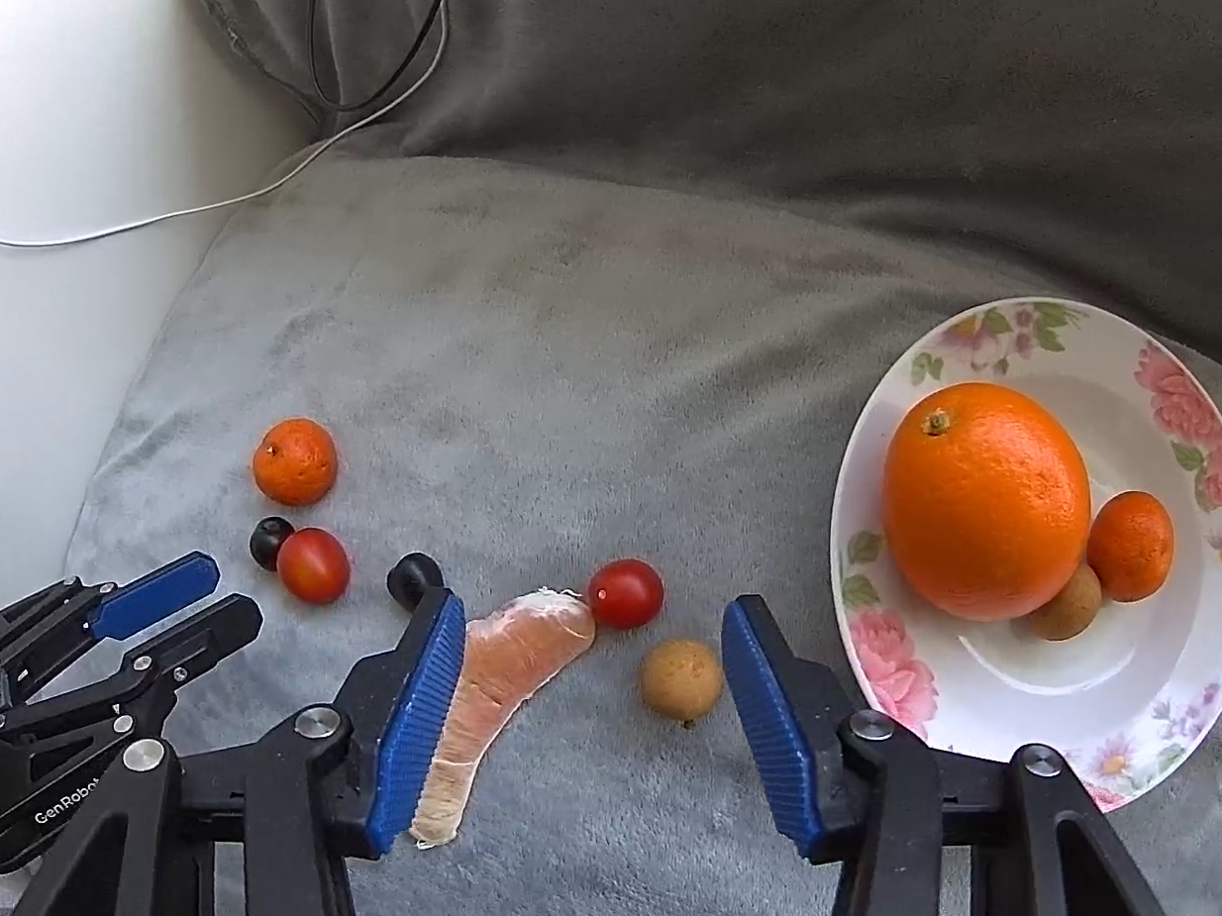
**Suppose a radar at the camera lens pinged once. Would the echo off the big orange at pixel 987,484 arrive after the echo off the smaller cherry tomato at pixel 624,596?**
No

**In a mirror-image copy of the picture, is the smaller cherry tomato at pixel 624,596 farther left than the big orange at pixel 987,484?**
No

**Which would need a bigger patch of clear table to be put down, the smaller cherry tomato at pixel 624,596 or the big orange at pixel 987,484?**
The big orange

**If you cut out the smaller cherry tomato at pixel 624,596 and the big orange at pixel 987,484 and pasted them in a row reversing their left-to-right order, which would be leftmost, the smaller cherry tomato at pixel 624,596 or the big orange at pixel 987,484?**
The big orange

